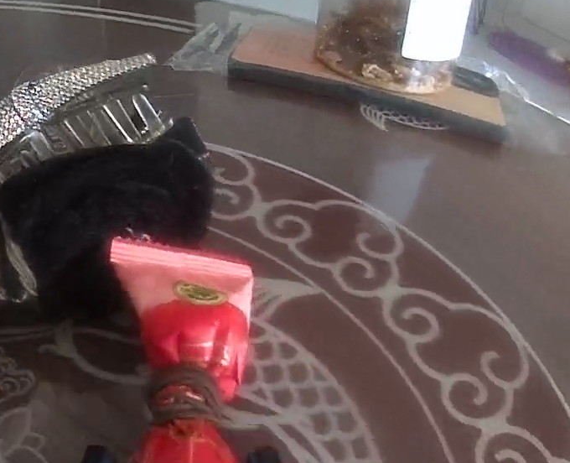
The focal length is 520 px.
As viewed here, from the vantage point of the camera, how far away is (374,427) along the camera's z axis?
0.14 m

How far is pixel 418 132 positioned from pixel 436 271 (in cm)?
10.0

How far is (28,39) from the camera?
0.32 meters

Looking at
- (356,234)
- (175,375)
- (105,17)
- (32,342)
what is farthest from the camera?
(105,17)

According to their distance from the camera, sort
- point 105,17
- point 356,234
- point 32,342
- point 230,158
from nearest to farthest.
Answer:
1. point 32,342
2. point 356,234
3. point 230,158
4. point 105,17

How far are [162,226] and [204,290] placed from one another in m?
0.03

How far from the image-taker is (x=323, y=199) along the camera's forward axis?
20.9cm

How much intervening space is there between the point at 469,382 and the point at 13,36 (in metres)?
0.37

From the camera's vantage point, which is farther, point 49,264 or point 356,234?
point 356,234

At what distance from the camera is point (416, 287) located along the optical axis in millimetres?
179

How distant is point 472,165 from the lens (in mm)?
247

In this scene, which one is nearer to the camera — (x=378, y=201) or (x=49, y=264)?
(x=49, y=264)

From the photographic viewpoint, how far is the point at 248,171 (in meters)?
0.22

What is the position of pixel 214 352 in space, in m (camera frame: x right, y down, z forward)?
(-0.017, 0.030, 0.124)

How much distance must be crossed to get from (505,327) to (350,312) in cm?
5.9

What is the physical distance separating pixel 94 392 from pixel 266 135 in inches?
5.78

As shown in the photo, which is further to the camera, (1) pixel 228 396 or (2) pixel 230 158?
(2) pixel 230 158

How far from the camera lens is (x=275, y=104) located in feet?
0.87

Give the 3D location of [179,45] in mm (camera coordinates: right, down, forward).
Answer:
(-62, -121, 314)

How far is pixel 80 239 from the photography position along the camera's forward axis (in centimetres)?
12.6

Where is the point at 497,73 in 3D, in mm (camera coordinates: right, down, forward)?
(145, -109, 316)

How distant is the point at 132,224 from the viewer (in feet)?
0.45

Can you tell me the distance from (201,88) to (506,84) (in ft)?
0.64
